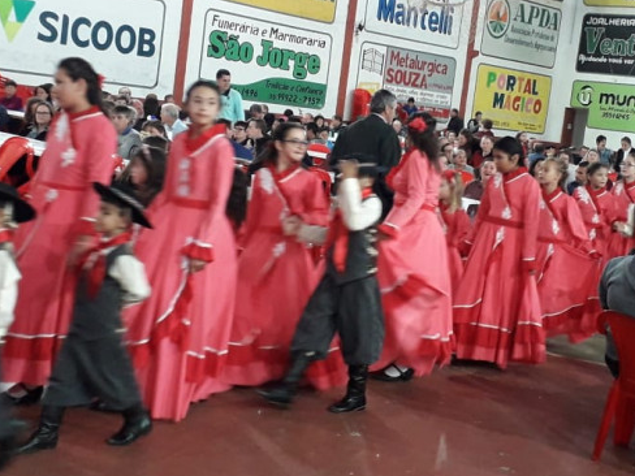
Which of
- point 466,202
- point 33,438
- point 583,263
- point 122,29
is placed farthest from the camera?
point 122,29

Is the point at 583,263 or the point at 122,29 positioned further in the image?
the point at 122,29

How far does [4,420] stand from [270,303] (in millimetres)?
1749

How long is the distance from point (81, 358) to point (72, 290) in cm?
38

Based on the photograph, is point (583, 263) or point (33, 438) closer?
point (33, 438)

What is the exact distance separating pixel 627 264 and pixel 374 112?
205 centimetres

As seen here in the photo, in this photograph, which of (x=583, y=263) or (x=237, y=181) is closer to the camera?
(x=237, y=181)

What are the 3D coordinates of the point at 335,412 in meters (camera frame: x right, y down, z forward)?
(0.08, 0.83, 4.68)

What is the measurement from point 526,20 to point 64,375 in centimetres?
1778

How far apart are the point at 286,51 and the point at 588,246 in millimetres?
9622

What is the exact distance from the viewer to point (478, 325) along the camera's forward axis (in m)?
5.92

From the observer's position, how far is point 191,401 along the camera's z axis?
4510 mm

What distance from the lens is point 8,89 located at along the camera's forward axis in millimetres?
11077

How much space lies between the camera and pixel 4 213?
3.32 metres

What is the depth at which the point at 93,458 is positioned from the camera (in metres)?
3.82

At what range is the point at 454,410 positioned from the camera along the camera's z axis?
16.4 ft

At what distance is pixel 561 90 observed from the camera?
69.9 feet

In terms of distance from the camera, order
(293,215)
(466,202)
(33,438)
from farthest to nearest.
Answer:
1. (466,202)
2. (293,215)
3. (33,438)

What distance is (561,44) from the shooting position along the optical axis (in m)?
21.0

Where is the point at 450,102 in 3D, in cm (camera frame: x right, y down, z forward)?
(258, -263, 1866)

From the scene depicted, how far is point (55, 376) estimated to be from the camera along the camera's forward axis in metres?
3.75

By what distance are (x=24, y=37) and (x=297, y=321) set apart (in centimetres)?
905

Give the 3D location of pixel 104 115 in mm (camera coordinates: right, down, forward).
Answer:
(-880, -510, 4065)
